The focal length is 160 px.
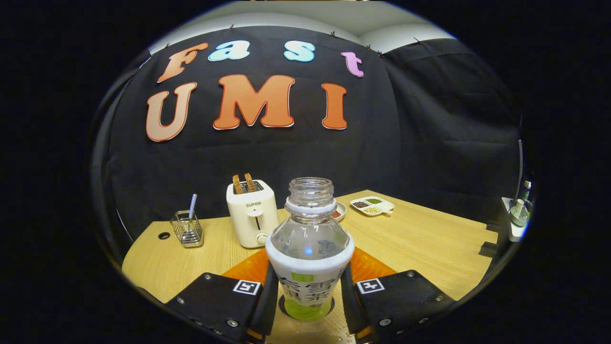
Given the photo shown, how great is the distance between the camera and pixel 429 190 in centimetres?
85.3

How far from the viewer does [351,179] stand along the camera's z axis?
833mm

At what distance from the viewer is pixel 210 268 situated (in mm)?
238

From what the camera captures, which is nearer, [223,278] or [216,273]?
[223,278]

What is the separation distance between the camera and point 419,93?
0.771 meters

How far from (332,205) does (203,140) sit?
0.617 m

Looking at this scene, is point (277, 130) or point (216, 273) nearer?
point (216, 273)

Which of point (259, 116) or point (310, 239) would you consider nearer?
point (310, 239)

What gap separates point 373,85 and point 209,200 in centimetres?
122.9

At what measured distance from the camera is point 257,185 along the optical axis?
43.7cm

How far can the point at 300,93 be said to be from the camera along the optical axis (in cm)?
63.1

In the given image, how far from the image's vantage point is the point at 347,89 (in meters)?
0.745

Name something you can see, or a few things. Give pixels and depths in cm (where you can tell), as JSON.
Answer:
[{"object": "uncapped bottle", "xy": [309, 258], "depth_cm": 8.2}, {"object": "dark coaster", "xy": [281, 307]}]

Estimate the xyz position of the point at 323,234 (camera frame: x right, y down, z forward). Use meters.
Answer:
(0.009, 0.041, 0.092)

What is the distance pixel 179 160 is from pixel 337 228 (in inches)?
25.95

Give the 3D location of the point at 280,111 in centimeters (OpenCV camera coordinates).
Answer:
(-12.5, -33.1, 60.6)

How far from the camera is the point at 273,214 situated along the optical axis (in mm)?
336

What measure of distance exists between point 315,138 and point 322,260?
2.211 feet
